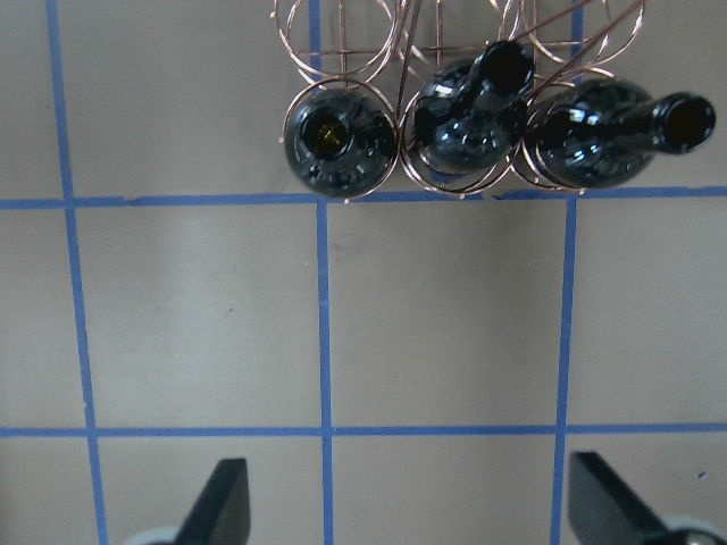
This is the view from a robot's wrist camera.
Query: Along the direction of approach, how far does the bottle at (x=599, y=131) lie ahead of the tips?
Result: around 0.166 m
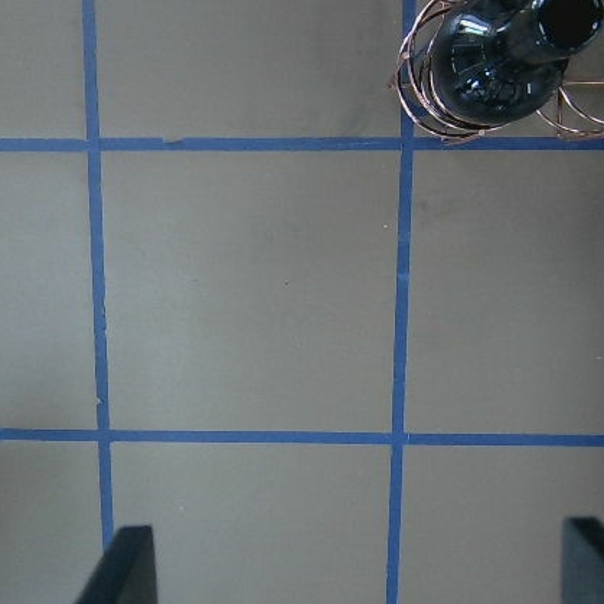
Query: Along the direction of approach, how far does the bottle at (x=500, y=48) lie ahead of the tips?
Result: around 0.168 m
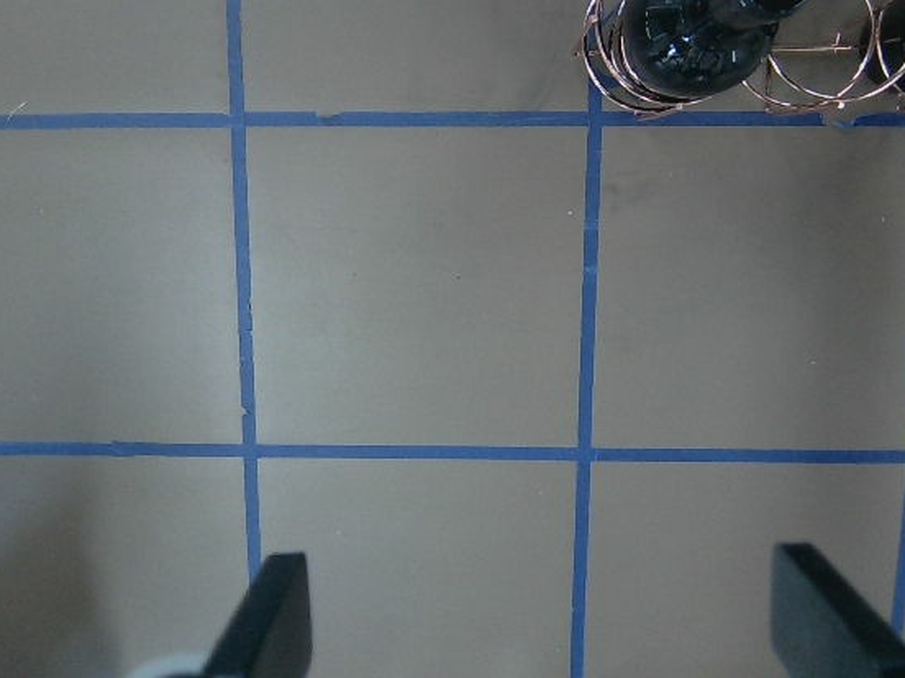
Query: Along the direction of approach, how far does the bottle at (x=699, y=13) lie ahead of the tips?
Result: around 0.171 m
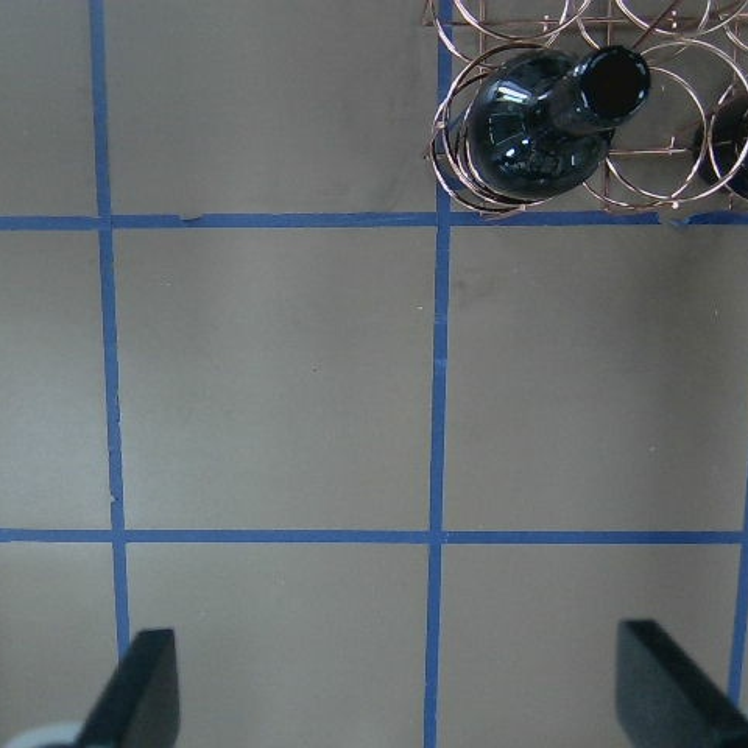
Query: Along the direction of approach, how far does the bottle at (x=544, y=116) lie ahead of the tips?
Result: around 0.175 m
